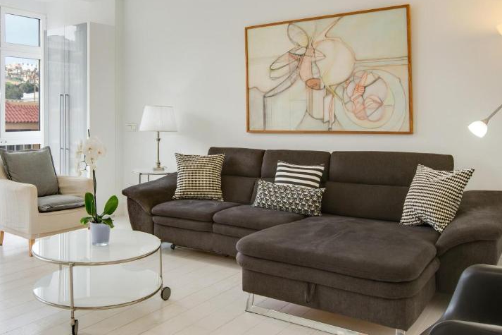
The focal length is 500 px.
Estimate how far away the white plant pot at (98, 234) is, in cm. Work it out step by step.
Edge pixels: (100, 223), (100, 246)
Actual size ≈ 14.4 cm
Apparent size = 246 - 223 = 23 px
Depth = focal length × actual size / apparent size = 500 × 14.4 / 23 = 313.0 cm
